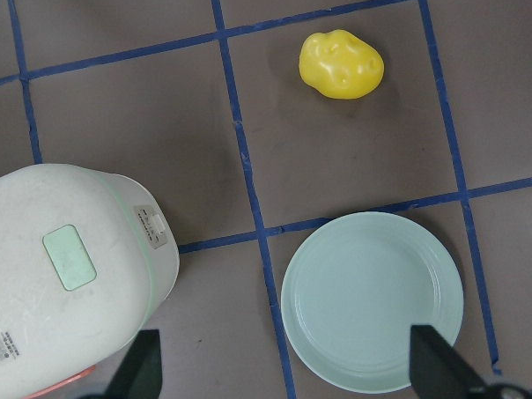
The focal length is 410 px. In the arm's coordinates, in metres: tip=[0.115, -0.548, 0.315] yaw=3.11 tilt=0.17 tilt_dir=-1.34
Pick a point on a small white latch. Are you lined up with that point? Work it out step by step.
Small white latch: at (150, 225)
Going straight down, the gripper lands at: (275, 255)
Error right in the picture ≈ -0.118 m
Error up in the picture ≈ 0.039 m
Picture right, in the arm's axes = (cos(yaw), sin(yaw)) = (cos(3.11), sin(3.11)) = (-1.000, 0.032)
Picture up, in the arm's axes = (-sin(yaw), cos(yaw)) = (-0.032, -1.000)
Move = error right * picture right + error up * picture up = -0.118 * (-1.000, 0.032) + 0.039 * (-0.032, -1.000) = (0.117, -0.043) m
Goal = tip + move = (0.115, -0.548) + (0.117, -0.043) = (0.232, -0.591) m
Length of the move = sqrt(0.117^2 + (-0.043)^2) = 0.125 m
Lined up (within 0.02 m)? 0.125 >= 0.02, so no
